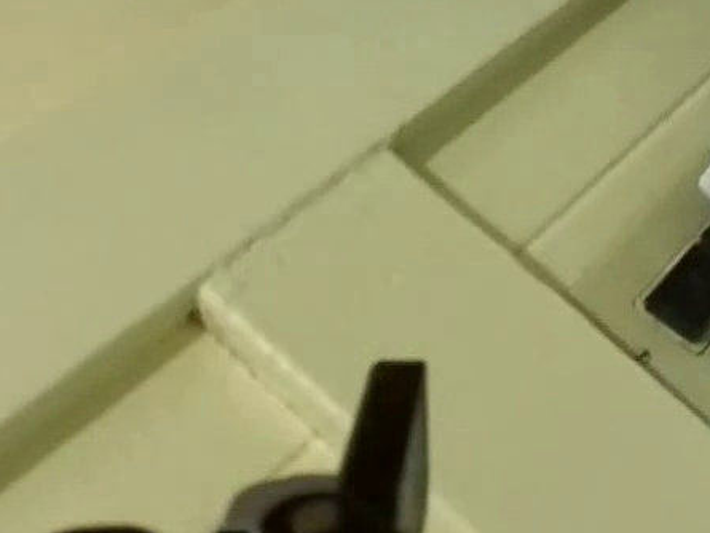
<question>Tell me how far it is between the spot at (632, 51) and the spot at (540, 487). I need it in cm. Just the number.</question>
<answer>24.6</answer>
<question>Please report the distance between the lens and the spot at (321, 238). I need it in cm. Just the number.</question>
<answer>43.1</answer>
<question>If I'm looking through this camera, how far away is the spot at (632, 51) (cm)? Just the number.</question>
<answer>54.4</answer>
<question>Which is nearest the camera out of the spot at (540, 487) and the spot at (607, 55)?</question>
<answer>spot at (540, 487)</answer>
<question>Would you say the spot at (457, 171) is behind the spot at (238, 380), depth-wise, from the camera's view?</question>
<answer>yep</answer>
